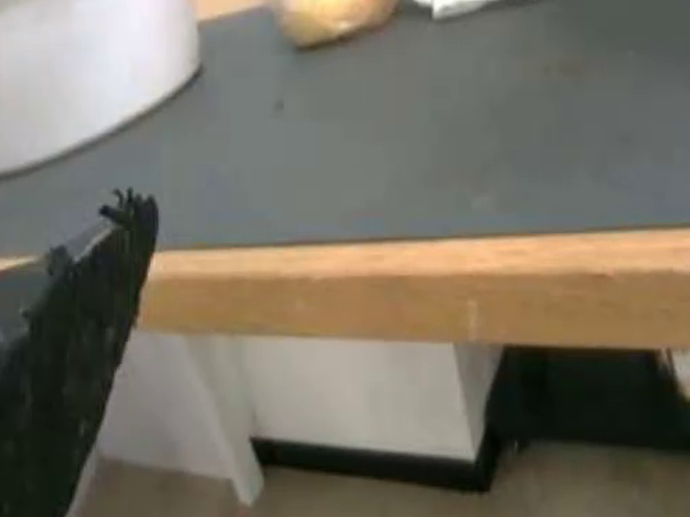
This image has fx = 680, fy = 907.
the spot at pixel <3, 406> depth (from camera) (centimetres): 9
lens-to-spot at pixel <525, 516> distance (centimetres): 115
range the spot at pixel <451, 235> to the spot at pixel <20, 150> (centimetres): 35
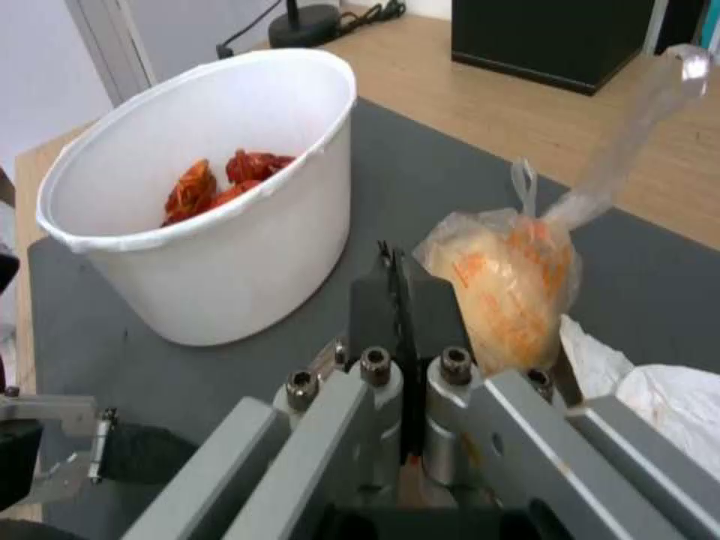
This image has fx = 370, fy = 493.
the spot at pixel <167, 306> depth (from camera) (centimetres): 23
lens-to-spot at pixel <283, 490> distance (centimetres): 6
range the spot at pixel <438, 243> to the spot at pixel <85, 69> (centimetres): 95
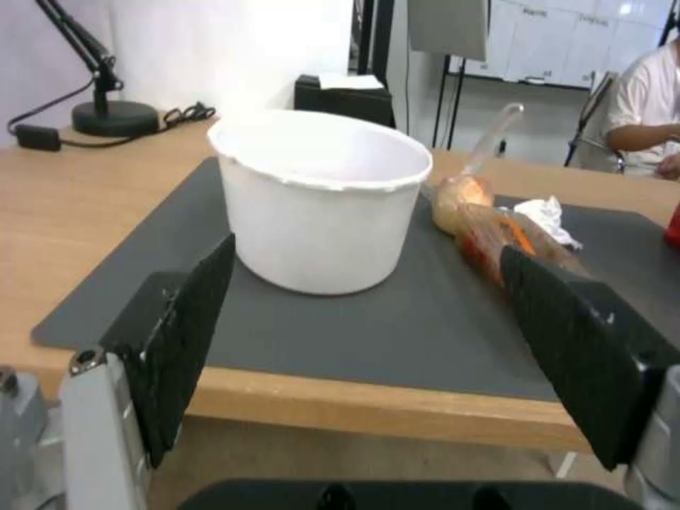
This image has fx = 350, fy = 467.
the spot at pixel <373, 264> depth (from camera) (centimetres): 33
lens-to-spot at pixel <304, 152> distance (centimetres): 47
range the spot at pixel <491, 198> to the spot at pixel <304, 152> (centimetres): 26
